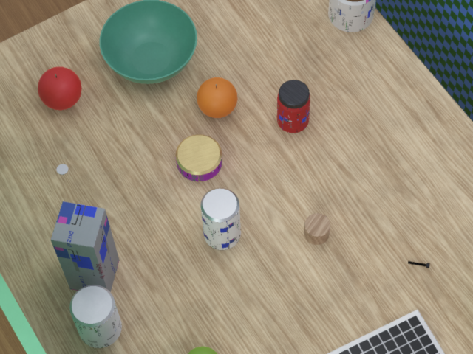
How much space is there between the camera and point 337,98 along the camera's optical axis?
215.1 cm

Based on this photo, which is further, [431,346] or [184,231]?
[184,231]

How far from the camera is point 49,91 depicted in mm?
2093

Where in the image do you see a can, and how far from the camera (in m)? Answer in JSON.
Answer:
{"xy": [199, 158], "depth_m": 2.056}

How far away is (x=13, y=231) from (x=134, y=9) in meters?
0.50

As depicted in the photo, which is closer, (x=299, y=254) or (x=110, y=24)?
(x=299, y=254)

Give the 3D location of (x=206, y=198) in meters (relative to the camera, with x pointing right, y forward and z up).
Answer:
(-0.051, 1.918, -0.037)

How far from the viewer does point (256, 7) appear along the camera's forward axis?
2.26m

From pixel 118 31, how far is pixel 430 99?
614 millimetres

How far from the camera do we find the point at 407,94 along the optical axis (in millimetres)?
2152

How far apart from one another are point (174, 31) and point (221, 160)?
0.31 m

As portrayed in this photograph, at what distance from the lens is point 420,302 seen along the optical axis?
76.82 inches

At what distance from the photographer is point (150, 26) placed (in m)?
2.22

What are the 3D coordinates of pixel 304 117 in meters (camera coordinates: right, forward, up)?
(0.124, 2.073, 0.109)

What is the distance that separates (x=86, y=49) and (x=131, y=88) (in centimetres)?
12.9

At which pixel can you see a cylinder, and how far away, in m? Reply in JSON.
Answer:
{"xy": [316, 228], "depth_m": 1.982}

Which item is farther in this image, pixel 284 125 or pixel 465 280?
pixel 284 125

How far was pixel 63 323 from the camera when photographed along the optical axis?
1.95m

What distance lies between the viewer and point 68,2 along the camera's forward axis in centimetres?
332.4
